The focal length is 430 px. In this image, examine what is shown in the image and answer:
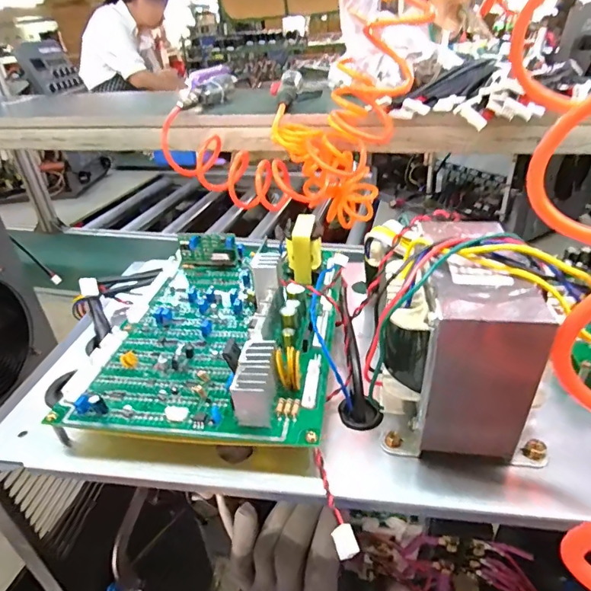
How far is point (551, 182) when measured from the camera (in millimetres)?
1025

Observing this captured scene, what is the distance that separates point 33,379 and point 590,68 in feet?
3.759

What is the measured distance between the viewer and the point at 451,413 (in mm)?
245

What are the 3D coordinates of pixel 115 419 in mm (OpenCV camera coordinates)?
(-114, 78, 269)

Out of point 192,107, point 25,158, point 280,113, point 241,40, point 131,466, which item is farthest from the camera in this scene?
point 241,40

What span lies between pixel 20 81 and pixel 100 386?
1.624m

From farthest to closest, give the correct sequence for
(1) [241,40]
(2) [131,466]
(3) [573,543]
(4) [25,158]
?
1. (1) [241,40]
2. (4) [25,158]
3. (2) [131,466]
4. (3) [573,543]

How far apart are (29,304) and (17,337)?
2.34 inches

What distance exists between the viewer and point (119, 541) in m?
0.406

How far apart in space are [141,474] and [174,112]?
606mm

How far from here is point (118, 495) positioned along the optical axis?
0.419 m

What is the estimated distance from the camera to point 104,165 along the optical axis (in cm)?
179.9

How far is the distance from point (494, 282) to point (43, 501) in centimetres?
38.8

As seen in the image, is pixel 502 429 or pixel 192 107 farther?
pixel 192 107

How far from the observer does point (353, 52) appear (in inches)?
22.63

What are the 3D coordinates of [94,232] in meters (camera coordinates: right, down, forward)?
(-0.625, -0.195, 1.323)

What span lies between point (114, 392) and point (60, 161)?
156.9 centimetres

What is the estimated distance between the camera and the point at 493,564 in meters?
0.327

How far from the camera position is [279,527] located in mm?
300

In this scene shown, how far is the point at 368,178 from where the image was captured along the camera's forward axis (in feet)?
4.691

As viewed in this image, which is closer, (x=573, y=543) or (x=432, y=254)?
(x=573, y=543)

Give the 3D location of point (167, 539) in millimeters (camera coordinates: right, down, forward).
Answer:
(-138, 263, 460)

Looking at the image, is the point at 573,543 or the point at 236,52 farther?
the point at 236,52
